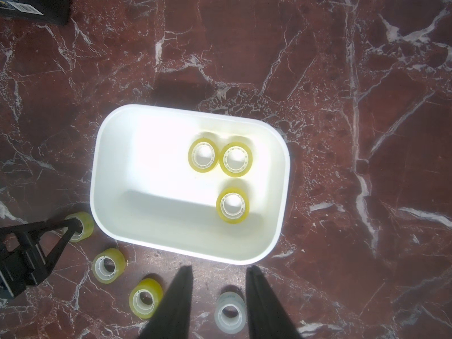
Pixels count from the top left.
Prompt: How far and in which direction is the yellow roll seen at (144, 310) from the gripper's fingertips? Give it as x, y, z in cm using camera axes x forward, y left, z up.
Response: [20.1, 11.5, -15.7]

